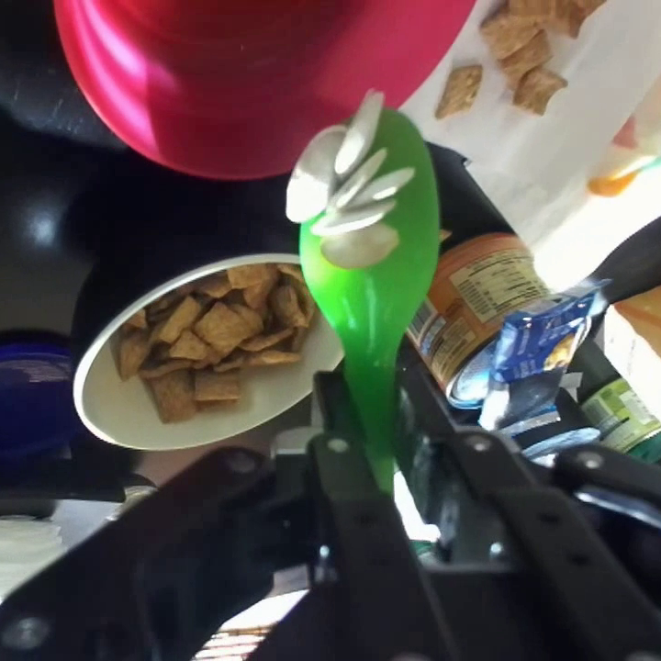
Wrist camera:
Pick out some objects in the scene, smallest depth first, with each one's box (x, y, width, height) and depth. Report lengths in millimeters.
red bowl: [54, 0, 421, 180], 229 mm
brown cereal square: [480, 6, 61, 55], 261 mm
brown cereal square: [499, 31, 54, 59], 273 mm
brown cereal square: [435, 65, 48, 54], 275 mm
brown cereal square: [151, 296, 51, 48], 276 mm
brown cereal square: [193, 302, 60, 53], 281 mm
brown cereal square: [118, 330, 33, 51], 287 mm
brown cereal square: [513, 67, 54, 48], 289 mm
white bowl: [73, 253, 269, 198], 291 mm
brown cereal square: [149, 371, 48, 52], 300 mm
brown cereal square: [195, 371, 46, 31], 301 mm
blue snack packet: [479, 283, 126, 152], 338 mm
orange food can: [407, 233, 143, 176], 356 mm

